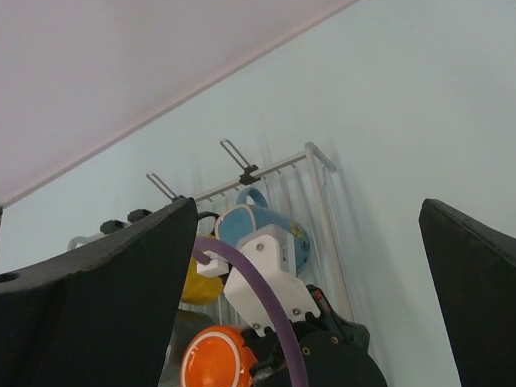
**Question:** Give the sideways direction in the photo in which the orange cup at pixel (x=218, y=361) must be moved to align with the gripper.
1) right
2) left
**Answer:** 1)

**Question:** In the image, to move the light blue cup at pixel (x=242, y=220) to the orange cup at pixel (x=218, y=361), is the direction down or up?
1) up
2) down
**Answer:** 2)

**Question:** Should the light blue cup at pixel (x=242, y=220) be moved right in order to line up with the stationary gripper?
1) Yes
2) No
**Answer:** 1)

